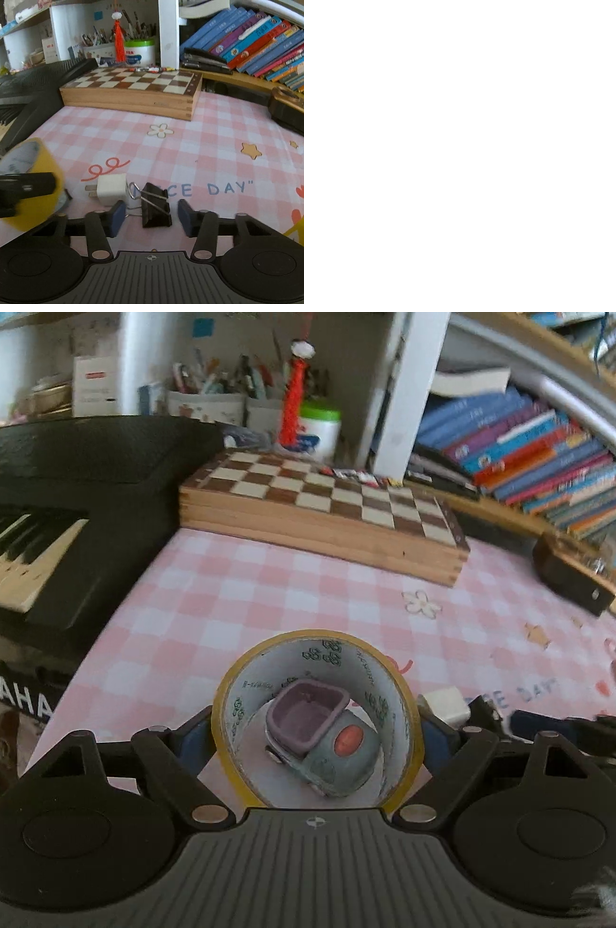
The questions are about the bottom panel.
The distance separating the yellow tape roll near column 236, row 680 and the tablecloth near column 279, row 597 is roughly 0.15 metres.
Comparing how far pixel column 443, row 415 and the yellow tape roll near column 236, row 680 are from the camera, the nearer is the yellow tape roll near column 236, row 680.
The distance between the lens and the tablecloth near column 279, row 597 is 0.28 metres.
